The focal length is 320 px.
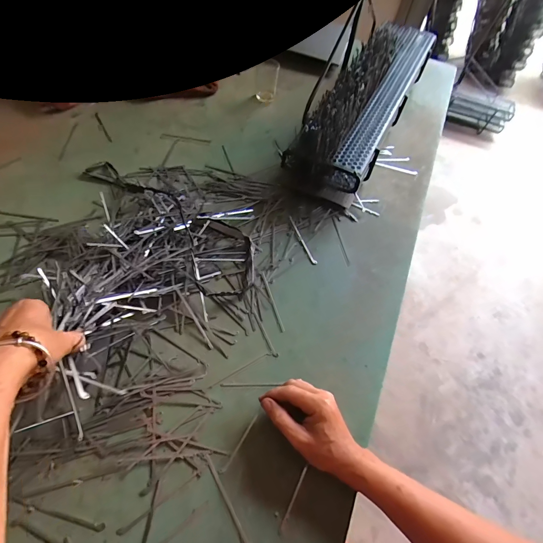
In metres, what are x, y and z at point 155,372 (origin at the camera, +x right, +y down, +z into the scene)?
(-0.159, 0.139, 0.436)

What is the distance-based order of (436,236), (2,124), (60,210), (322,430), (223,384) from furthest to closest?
1. (436,236)
2. (2,124)
3. (60,210)
4. (223,384)
5. (322,430)

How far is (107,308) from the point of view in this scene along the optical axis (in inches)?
16.44

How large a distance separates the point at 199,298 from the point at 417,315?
98.6cm

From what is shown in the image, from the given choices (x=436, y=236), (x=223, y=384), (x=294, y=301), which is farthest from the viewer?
(x=436, y=236)

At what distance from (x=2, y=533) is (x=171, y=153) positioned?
0.630 meters

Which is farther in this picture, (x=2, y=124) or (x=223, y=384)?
(x=2, y=124)

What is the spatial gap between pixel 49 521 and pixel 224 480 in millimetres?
191

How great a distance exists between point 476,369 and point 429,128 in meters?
0.866

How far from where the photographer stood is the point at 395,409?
1.032 meters

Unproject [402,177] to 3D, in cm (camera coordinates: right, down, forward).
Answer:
(28.2, -20.3, 68.5)

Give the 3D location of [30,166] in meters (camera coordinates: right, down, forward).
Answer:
(-0.476, -0.207, 0.628)

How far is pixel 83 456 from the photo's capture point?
38.1cm

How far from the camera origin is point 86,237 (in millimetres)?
536

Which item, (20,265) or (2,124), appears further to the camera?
(2,124)

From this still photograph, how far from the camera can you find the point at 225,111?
76.7 cm

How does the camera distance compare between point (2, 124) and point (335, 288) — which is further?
point (2, 124)

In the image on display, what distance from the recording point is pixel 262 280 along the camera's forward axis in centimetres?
52.2

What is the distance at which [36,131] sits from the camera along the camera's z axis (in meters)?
0.678

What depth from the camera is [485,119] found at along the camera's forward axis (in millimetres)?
1853

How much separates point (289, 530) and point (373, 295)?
33.1cm

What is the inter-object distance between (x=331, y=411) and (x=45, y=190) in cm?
62.9

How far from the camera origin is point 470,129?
1963 mm
